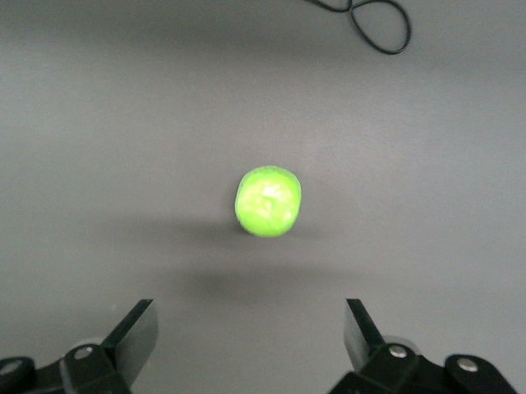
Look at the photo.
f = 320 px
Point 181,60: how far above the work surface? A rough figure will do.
0 centimeters

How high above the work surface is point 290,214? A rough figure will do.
6 centimeters

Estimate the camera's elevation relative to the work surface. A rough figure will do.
36 centimeters

